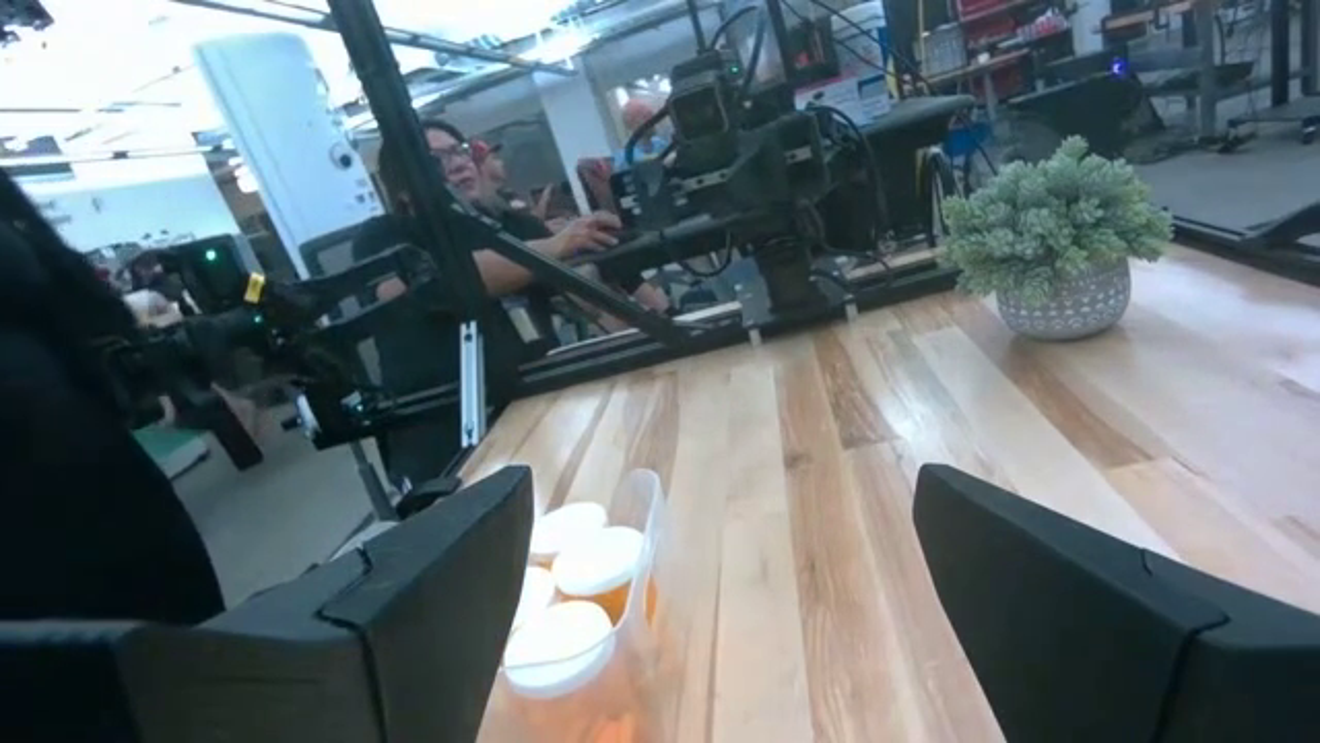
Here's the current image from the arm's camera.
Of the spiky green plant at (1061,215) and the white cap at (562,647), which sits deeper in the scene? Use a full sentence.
As for the spiky green plant at (1061,215) and the white cap at (562,647), the farther away is the spiky green plant.
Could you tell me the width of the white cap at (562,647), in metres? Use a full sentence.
Width-wise, the white cap at (562,647) comes in at 0.033 m.
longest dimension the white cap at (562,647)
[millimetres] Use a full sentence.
The physical length of the white cap at (562,647) comes to roughly 48 mm.
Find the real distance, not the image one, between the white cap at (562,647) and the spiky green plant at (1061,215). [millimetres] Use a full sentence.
A string stretched from the white cap at (562,647) to the spiky green plant at (1061,215) would measure 422 mm.
